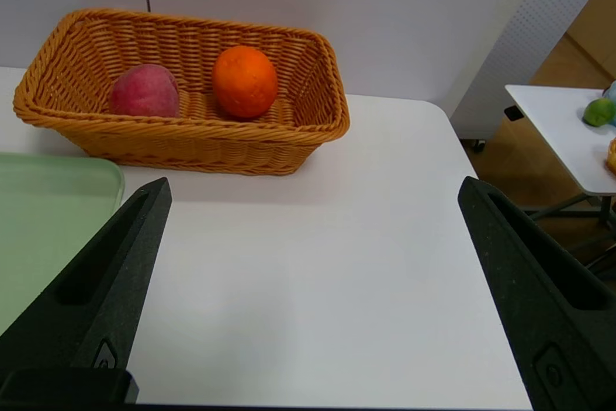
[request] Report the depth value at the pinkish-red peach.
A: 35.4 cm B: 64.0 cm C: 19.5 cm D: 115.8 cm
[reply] A
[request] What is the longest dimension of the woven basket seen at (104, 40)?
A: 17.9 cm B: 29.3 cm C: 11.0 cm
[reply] B
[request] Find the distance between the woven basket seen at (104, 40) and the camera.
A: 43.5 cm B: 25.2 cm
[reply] A
